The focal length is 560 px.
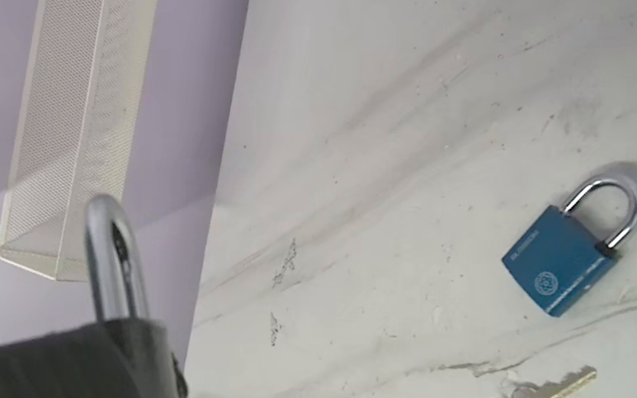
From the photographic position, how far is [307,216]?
1.605 ft

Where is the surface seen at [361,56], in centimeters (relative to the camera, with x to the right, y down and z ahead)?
(2.8, -10.4, 47.2)

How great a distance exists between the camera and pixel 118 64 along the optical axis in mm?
479

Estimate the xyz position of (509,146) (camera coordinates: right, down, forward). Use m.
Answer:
(0.098, -0.025, 0.347)

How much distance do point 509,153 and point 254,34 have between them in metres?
0.371

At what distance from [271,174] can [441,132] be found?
203 millimetres

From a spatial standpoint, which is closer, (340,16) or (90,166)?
(90,166)

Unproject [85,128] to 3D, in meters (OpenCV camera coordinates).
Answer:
(-0.200, -0.058, 0.450)

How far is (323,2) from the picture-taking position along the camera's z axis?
1.749ft

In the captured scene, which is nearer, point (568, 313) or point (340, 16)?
point (568, 313)

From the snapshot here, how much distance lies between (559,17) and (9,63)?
487mm

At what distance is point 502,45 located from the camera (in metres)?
0.366

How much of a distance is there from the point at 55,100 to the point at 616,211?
1.625 ft

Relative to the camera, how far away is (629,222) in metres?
0.284

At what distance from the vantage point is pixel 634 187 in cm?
28.9

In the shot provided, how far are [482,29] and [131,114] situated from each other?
29.5cm

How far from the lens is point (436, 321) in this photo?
1.179ft

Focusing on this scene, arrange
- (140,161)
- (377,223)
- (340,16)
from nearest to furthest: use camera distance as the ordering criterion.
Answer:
(377,223)
(340,16)
(140,161)

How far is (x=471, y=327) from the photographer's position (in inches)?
13.38

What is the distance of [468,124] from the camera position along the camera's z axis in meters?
0.372

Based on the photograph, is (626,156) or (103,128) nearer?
(626,156)

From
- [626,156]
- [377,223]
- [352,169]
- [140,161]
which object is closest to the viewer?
[626,156]

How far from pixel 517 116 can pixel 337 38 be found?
20.1 centimetres
